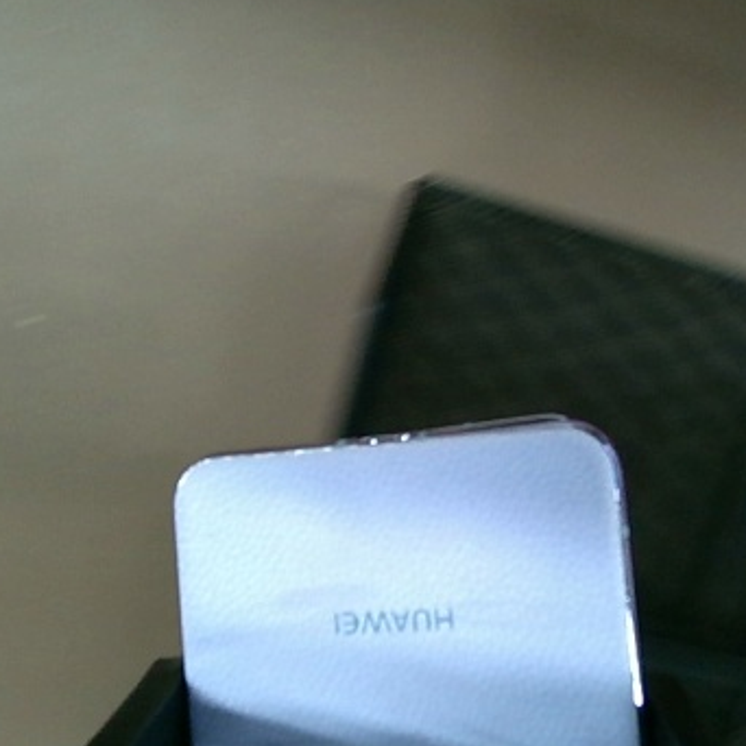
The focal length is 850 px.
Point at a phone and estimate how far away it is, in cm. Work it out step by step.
Pixel: (413, 644)
Edge pixels: (191, 694), (635, 659)
Span in pixels = √((635 - 191)² + (694 - 659)²) = 445 px
Real span ≈ 7.6 cm
Depth = focal length × real span / span in pixels = 850 × 7.6 / 445 = 14.5 cm
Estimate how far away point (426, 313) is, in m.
0.413
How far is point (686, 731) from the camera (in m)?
0.126
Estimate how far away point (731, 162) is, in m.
0.413
